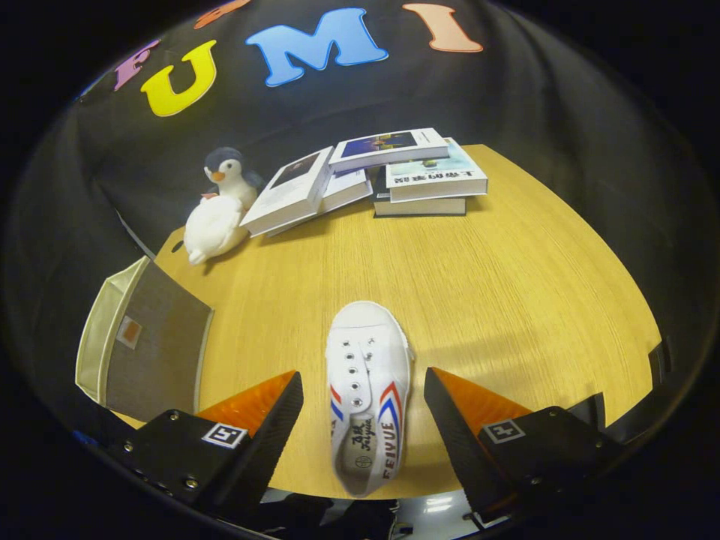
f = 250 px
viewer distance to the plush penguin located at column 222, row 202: 467 mm
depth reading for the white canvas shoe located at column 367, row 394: 194 mm
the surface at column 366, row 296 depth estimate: 335 mm
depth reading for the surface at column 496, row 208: 373 mm
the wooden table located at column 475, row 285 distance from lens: 296 mm
